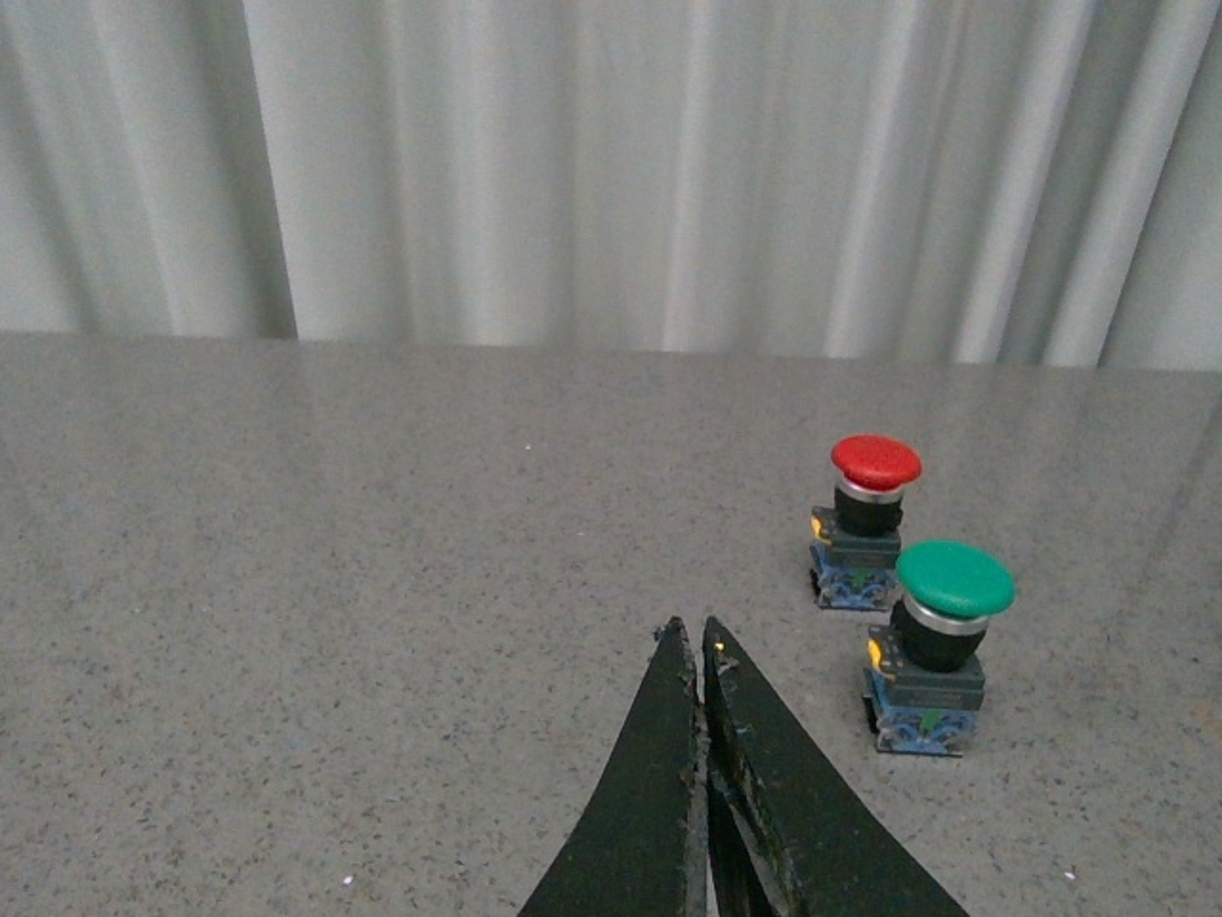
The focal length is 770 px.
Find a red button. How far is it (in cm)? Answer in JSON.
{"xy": [875, 463], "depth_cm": 32.6}
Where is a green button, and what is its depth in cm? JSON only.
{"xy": [951, 577], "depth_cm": 25.3}
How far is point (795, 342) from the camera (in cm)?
67.1
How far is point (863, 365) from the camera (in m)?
0.652
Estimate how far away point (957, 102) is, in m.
0.576
